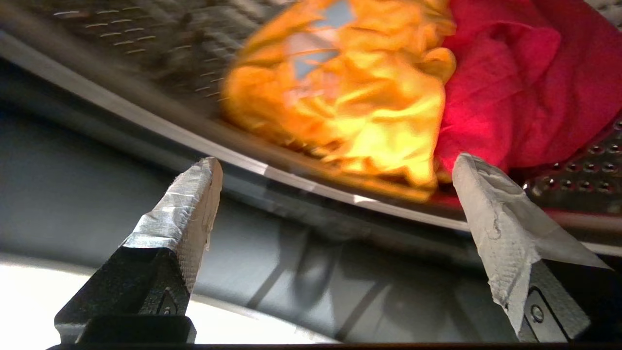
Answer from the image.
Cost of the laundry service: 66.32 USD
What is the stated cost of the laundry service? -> The stated cost of the laundry service is 66.32 USD.
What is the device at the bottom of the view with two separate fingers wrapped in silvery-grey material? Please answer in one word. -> Gripper
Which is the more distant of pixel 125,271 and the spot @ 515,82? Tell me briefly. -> The spot @ 515,82 sits farther back.
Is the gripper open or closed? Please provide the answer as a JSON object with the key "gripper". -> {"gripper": "open"}
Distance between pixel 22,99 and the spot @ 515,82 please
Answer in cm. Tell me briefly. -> Straight line: 30.1 centimeters.
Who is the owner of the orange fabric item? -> Cannot be determined from the photo.
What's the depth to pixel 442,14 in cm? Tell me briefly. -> The depth is 21.9 centimeters.
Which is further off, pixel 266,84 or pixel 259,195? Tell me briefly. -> Pixel 266,84 is the more distant one.
